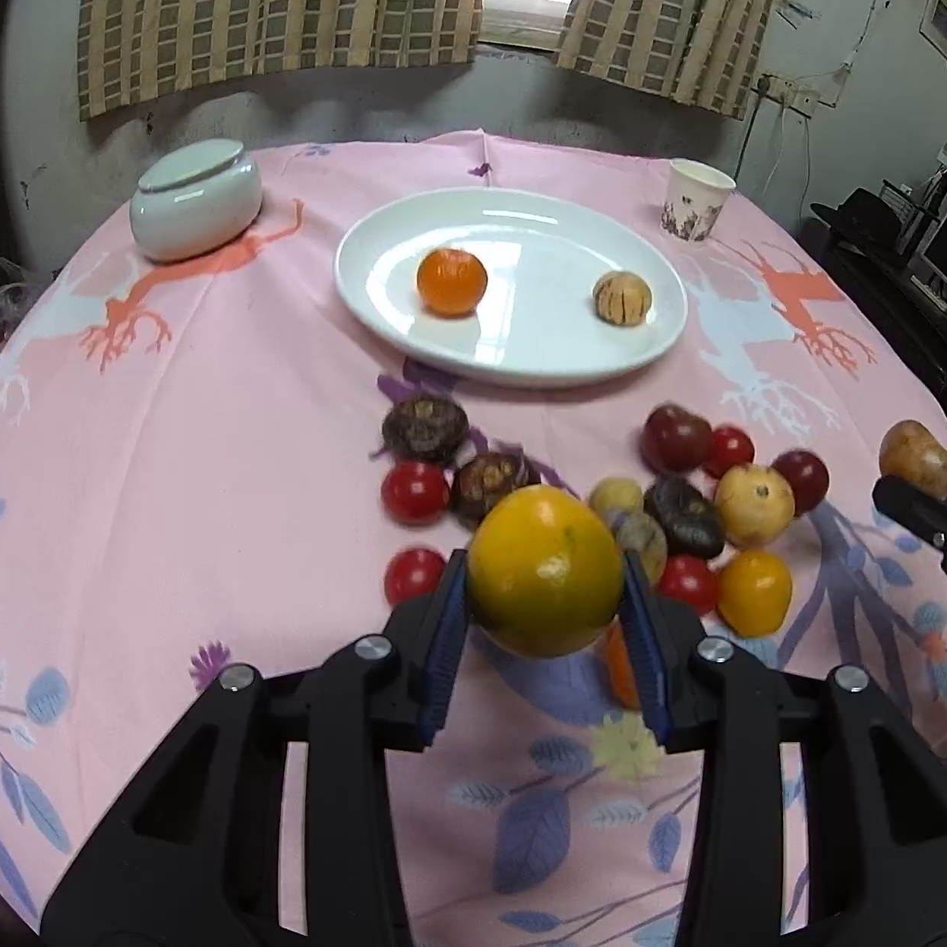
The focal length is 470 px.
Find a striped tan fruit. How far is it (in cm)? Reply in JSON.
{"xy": [623, 298], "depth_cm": 30.5}
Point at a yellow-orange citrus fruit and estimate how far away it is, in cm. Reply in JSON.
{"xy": [544, 569], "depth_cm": 9.8}
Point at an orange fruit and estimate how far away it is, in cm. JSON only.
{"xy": [452, 281], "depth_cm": 27.4}
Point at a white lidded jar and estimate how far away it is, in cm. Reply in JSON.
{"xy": [197, 200], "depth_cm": 27.1}
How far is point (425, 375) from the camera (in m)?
0.266
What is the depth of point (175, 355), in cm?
23.4
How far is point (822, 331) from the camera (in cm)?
38.8
